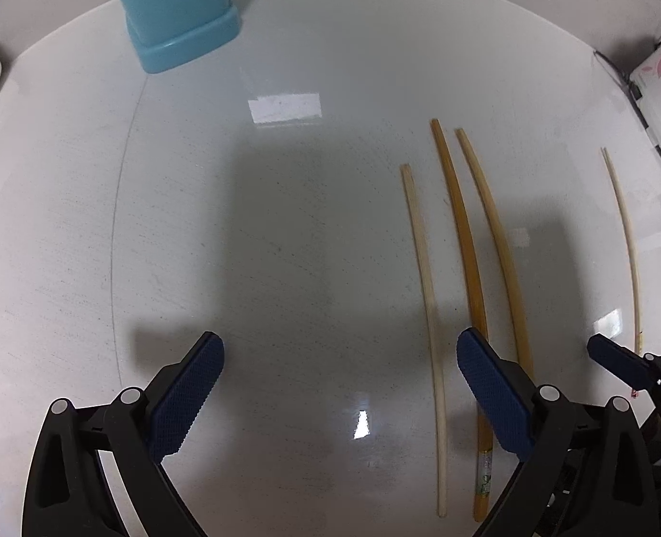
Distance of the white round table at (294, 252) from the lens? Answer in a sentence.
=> From where the picture was taken, the white round table at (294, 252) is about 0.131 meters away.
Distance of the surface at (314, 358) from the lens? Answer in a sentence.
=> From where the picture was taken, the surface at (314, 358) is about 0.124 meters away.
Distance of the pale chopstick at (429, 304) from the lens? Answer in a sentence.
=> From where the picture was taken, the pale chopstick at (429, 304) is about 0.133 meters away.
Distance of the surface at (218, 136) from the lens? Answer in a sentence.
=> From where the picture was taken, the surface at (218, 136) is about 0.137 meters away.
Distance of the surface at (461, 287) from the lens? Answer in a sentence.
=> From where the picture was taken, the surface at (461, 287) is about 0.137 meters away.
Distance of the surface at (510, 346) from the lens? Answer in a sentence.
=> From where the picture was taken, the surface at (510, 346) is about 0.134 meters away.
